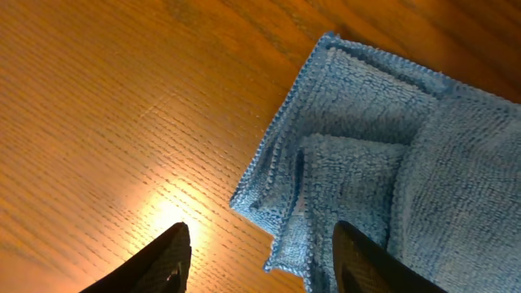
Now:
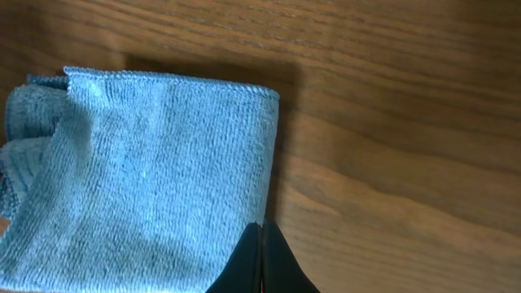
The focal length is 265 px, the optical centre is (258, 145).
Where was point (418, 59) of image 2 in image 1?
out of view
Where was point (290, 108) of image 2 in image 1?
out of view
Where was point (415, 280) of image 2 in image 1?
out of view
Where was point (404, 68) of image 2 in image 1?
out of view
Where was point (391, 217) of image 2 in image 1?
out of view
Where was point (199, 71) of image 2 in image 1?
out of view
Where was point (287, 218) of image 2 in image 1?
out of view
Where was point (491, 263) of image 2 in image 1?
out of view
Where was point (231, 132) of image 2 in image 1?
out of view
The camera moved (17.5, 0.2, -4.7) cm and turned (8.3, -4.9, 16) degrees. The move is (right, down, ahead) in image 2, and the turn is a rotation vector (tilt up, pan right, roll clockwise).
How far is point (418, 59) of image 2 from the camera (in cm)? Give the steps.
Match in image 1: out of view, so can't triangulate
Depth ~ 14.1 cm
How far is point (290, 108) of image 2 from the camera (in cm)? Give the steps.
Match in image 1: out of view, so can't triangulate
Depth ~ 15.5 cm
